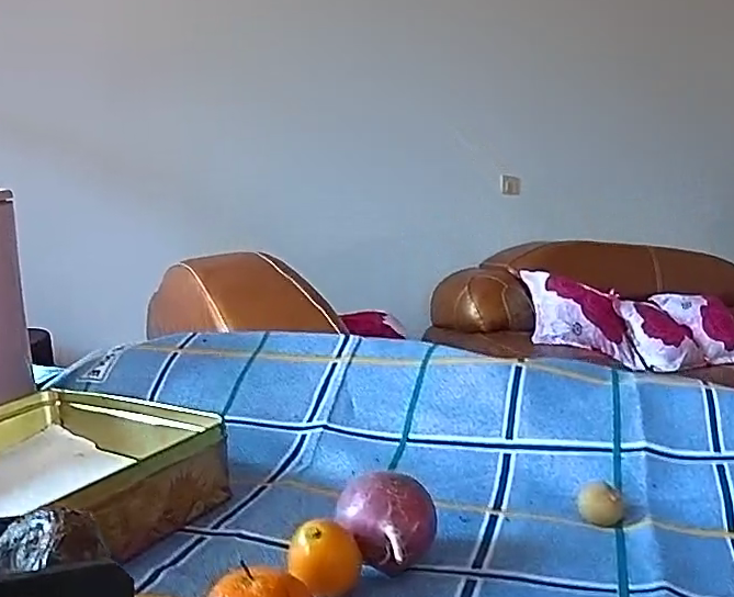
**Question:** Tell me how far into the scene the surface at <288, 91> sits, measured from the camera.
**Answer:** 2.72 m

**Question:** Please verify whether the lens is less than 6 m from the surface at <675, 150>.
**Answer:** yep

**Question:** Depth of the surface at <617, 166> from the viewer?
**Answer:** 3.31 m

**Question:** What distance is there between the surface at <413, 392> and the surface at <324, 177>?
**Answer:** 2.37 m

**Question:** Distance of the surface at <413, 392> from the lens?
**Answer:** 0.53 m

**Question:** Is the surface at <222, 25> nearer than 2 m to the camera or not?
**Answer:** nope

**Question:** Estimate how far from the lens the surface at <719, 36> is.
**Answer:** 3.51 m

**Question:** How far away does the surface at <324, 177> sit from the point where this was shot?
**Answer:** 2.81 m

